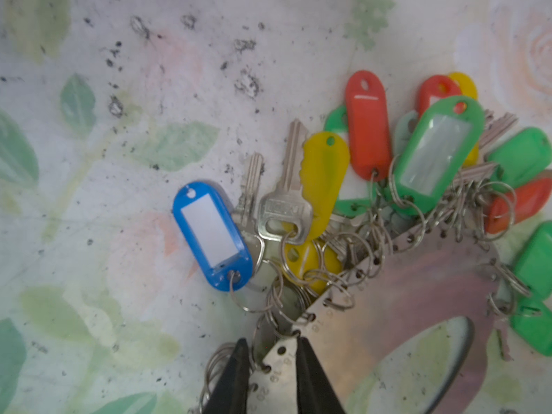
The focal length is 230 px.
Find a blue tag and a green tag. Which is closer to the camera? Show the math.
Blue tag: pixel (200, 212), depth ≈ 10.3 cm
Green tag: pixel (523, 156), depth ≈ 12.8 cm
Compare the depths: 10.3 < 12.8
Answer: blue tag
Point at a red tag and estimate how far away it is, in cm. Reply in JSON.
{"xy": [365, 92], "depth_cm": 11.0}
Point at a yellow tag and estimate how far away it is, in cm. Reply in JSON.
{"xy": [463, 80], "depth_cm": 11.8}
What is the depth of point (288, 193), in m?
0.111
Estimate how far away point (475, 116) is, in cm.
9.2
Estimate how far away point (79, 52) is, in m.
0.093
